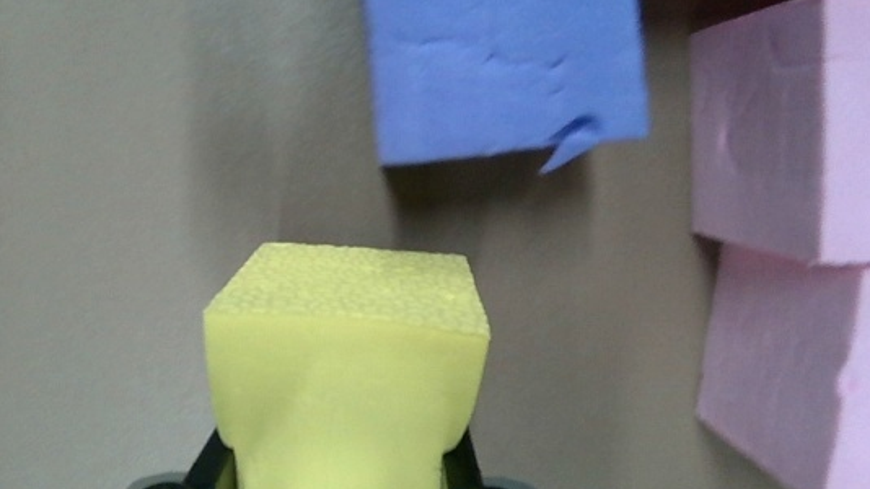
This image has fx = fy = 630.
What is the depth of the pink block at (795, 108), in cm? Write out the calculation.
Real size: about 6.2 cm
Opposite edges: (795, 0), (795, 258)
Size in the image = 258 - 0 = 258 px
Distance from the camera = focal length * real size / size in the image = 630 * 6.2 / 258 = 15.1 cm
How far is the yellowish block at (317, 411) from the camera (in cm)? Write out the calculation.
Real size: about 5.4 cm
Opposite edges: (212, 404), (467, 423)
Size in the image = sqrt((467 - 212)^2 + (423 - 404)^2) = 256 px
Distance from the camera = focal length * real size / size in the image = 630 * 5.4 / 256 = 13.3 cm
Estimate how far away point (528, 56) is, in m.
0.139
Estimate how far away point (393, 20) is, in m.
0.138
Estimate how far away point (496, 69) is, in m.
0.139
